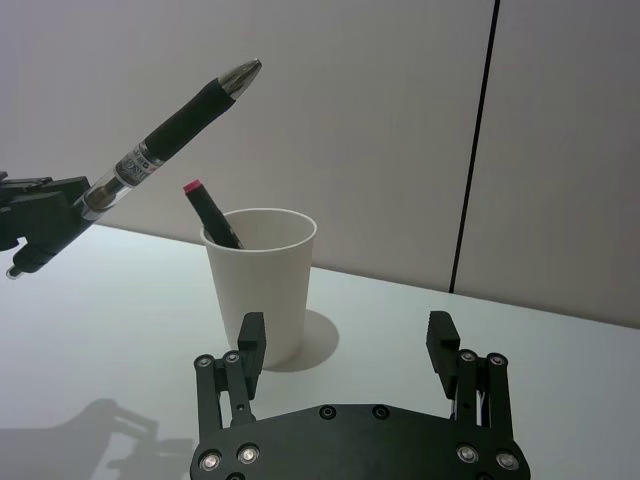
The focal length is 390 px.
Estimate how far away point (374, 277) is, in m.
0.48
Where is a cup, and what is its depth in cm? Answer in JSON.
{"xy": [263, 277], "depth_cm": 27.6}
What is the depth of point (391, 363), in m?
0.33
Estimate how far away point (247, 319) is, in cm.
16.1
